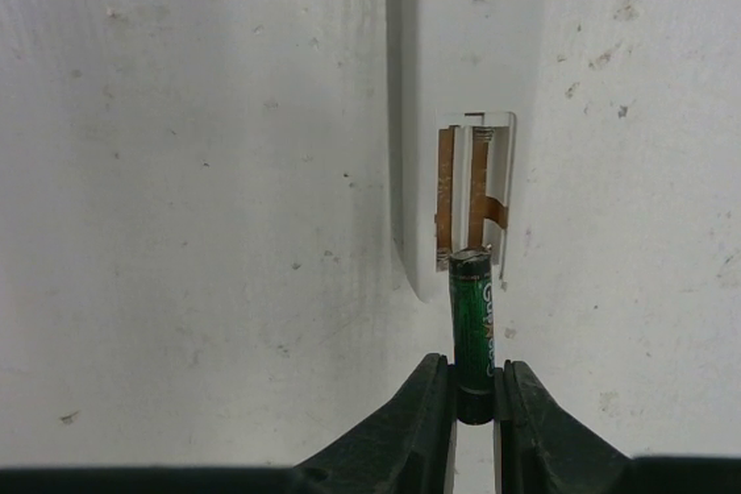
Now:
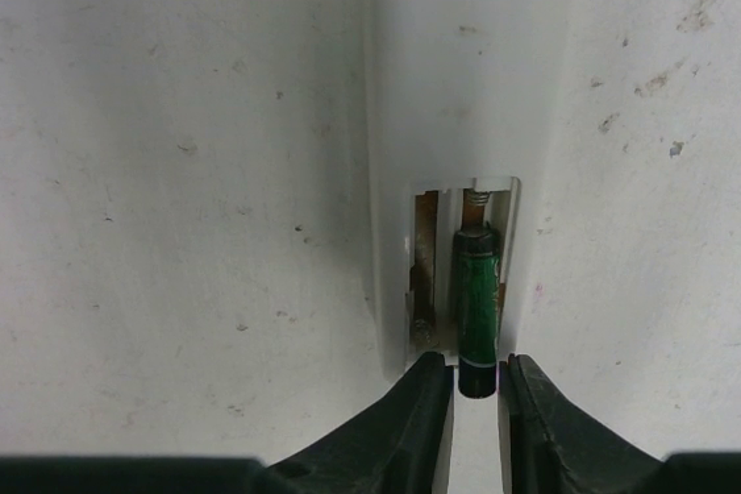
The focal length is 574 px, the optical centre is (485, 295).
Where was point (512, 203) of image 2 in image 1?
[510, 139]
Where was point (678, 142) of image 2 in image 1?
[623, 106]
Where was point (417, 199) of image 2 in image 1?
[441, 133]
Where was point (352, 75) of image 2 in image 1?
[391, 50]
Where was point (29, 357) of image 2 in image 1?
[125, 292]
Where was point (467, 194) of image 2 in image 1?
[476, 132]
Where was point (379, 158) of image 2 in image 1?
[418, 98]
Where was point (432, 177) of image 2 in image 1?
[453, 113]
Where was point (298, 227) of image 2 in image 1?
[345, 173]
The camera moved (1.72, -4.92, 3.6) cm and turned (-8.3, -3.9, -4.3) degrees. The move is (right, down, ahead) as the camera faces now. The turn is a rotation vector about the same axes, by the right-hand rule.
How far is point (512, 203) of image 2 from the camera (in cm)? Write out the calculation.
Same point in image 1: (510, 139)
Lens distortion: small
With the camera's turn undone = (510, 139) rotated by (8.3, 3.9, 4.3) degrees = (567, 48)
Disparity in y = 48 − 203 = -155 px
Pixels from centre = 48 − 295 = -247 px
Depth = (focal length × move down − pixels from centre × move ahead) ÷ disparity = (574 × (-4.92) − (-247) × 3.6) ÷ (-155) = (-2824.08 − (-889.2)) ÷ (-155) = -1934.88 ÷ (-155) = 12.5 cm
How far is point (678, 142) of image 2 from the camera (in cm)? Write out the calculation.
Same point in image 1: (623, 106)
Lens distortion: small
With the camera's turn undone = (623, 106) rotated by (8.3, 3.9, 4.3) degrees = (693, 17)
Disparity in y = 17 − 142 = -125 px
Pixels from centre = 17 − 295 = -278 px
Depth = (focal length × move down − pixels from centre × move ahead) ÷ disparity = (574 × (-4.92) − (-278) × 3.6) ÷ (-125) = (-2824.08 − (-1000.8)) ÷ (-125) = -1823.28 ÷ (-125) = 14.6 cm
